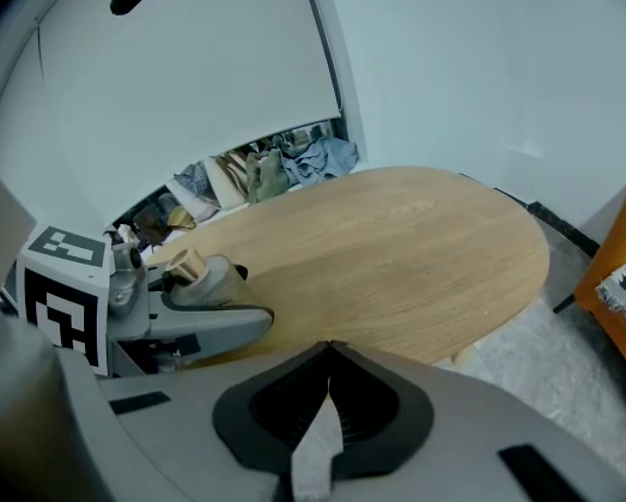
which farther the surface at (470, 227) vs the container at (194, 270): The surface at (470, 227).
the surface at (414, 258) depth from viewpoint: 18.7 cm.
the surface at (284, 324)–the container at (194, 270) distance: 9.7 cm.
